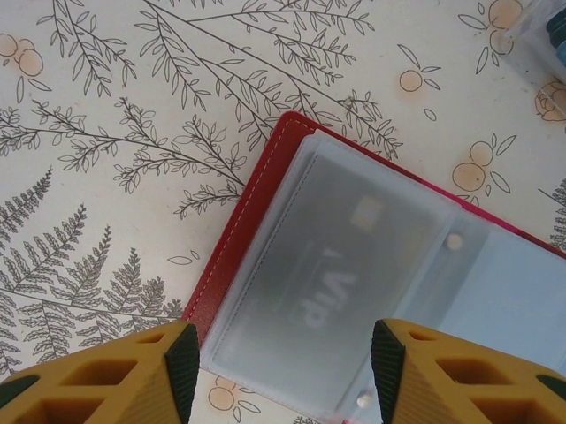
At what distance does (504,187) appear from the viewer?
0.136 m

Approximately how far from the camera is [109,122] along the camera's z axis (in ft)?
0.430

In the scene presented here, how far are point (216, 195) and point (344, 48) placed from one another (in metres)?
0.074

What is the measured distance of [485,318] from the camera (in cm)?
13.9

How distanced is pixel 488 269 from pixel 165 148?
0.133m

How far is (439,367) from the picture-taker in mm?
67

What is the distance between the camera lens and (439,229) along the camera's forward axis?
12.8 centimetres

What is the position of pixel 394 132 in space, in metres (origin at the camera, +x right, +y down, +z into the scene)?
(0.042, -0.030, 0.133)

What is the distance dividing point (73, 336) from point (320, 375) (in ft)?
0.329

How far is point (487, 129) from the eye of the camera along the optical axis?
133 millimetres

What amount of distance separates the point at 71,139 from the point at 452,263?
0.504ft

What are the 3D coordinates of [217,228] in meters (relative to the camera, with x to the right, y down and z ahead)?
(-0.026, 0.007, 0.136)

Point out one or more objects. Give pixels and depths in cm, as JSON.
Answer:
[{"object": "dark red folding card holder", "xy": [237, 243], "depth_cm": 13.2}, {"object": "pale grey credit card", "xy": [332, 265], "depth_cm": 12.7}]

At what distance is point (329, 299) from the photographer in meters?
0.129

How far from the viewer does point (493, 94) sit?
0.132 m
